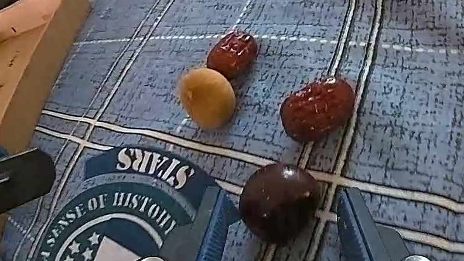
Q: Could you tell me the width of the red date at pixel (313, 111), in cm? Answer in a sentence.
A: In reality, the red date at pixel (313, 111) is 2.0 centimeters wide.
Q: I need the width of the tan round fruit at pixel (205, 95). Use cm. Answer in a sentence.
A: The width of the tan round fruit at pixel (205, 95) is 2.5 centimeters.
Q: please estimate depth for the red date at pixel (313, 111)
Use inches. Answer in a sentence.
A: Looking through the camera, the red date at pixel (313, 111) is about 5.5 inches away.
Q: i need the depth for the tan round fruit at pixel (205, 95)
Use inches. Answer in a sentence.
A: The distance between the lens and the tan round fruit at pixel (205, 95) is 6.2 inches.
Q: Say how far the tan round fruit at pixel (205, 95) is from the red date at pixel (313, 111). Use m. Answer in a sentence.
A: The distance of the tan round fruit at pixel (205, 95) from the red date at pixel (313, 111) is about 0.050 meters.
